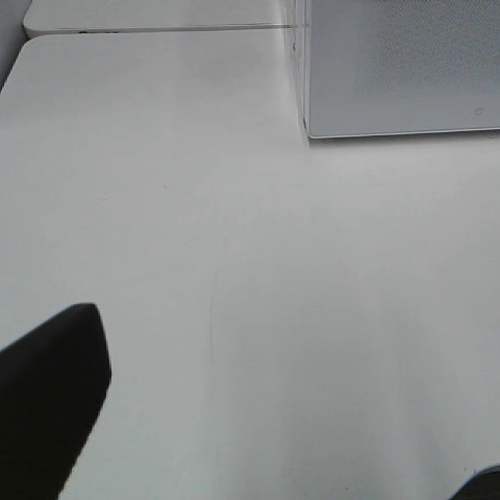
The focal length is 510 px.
Q1. Lateral shift needed to align the end effector with the microwave seen at column 470, row 64?
A1. Right 0.158 metres.

Q2. How much reach is still needed along the approach axis to get level with the microwave seen at column 470, row 64?
A2. 0.413 metres.

Q3. Give the up/down error between the gripper's forward axis and the microwave seen at column 470, row 64, measured in the wrist camera view.
A3. Up 0.043 metres.

